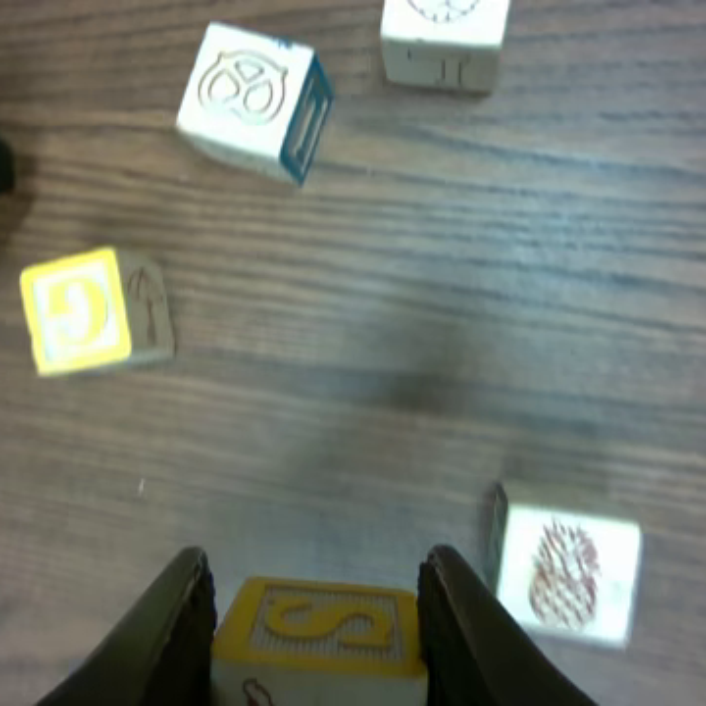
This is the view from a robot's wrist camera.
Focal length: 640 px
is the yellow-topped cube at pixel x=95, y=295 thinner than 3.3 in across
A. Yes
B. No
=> A
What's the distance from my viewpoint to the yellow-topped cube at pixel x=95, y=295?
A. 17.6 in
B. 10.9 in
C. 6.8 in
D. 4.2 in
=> C
